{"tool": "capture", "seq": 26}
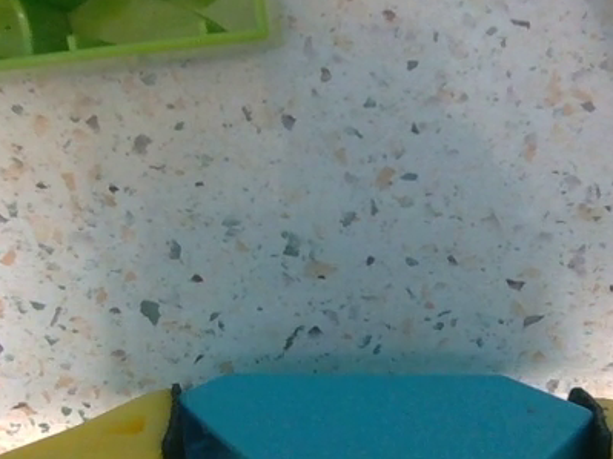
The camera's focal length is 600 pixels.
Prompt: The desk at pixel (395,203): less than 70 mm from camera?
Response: Nope.

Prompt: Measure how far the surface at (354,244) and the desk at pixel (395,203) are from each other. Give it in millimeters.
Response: 10 mm.

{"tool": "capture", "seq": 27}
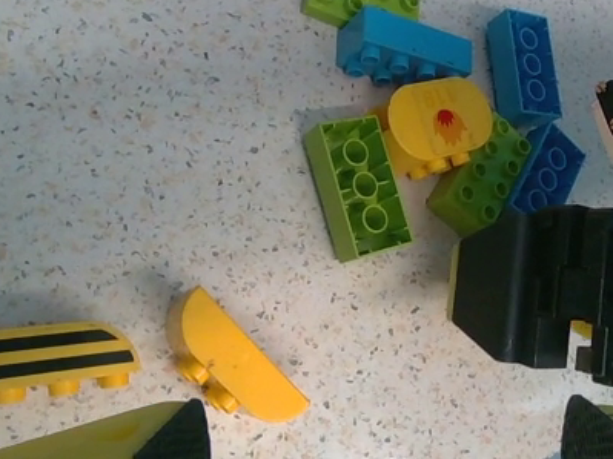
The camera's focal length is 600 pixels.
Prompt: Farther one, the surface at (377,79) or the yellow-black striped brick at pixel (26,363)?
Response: The surface at (377,79).

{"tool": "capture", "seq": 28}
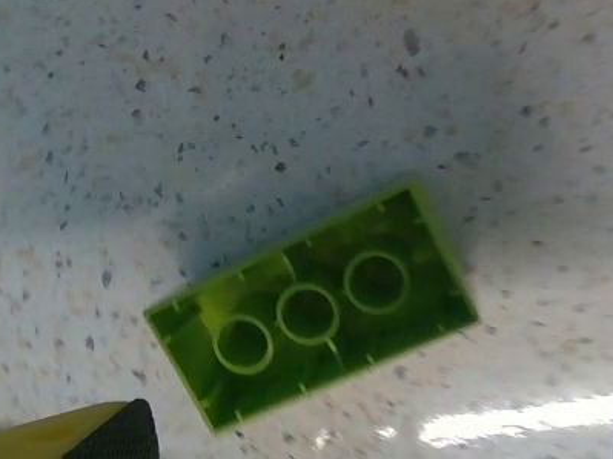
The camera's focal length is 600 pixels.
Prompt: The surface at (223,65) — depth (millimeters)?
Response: 140 mm.

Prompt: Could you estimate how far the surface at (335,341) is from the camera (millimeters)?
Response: 129 mm.

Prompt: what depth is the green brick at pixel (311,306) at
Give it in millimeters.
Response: 128 mm.

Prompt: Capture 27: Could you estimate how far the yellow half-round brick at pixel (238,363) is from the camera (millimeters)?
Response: 228 mm.

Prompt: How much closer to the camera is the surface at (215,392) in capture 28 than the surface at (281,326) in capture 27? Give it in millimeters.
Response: 134 mm.

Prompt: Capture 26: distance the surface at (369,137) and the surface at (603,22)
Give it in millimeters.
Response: 42 mm.

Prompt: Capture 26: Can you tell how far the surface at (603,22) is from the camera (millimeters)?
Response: 91 mm.

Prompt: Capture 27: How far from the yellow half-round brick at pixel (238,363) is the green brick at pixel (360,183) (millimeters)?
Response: 102 mm.

